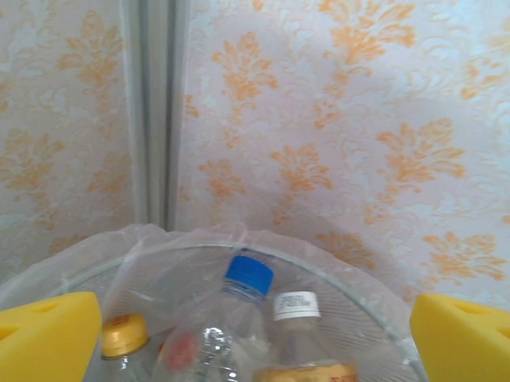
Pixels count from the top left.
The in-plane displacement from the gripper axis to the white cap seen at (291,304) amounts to 24mm right and 83mm down.
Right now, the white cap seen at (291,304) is 120mm from the gripper tips.
